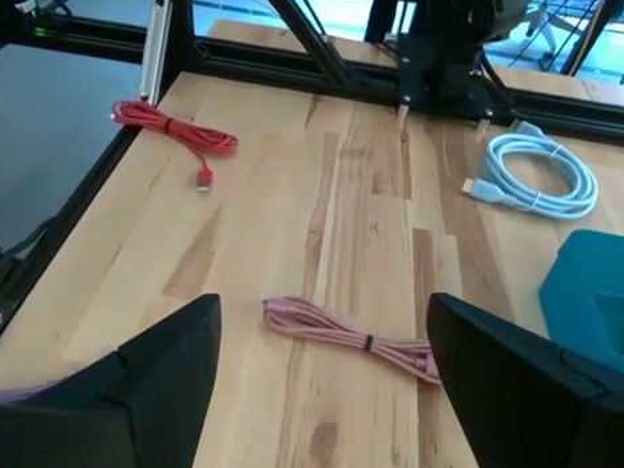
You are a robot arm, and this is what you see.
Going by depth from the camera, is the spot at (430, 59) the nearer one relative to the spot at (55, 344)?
nope
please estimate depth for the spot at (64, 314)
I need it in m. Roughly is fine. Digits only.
0.33
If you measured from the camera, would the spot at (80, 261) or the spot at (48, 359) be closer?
spot at (48, 359)
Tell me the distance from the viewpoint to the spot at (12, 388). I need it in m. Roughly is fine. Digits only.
0.28
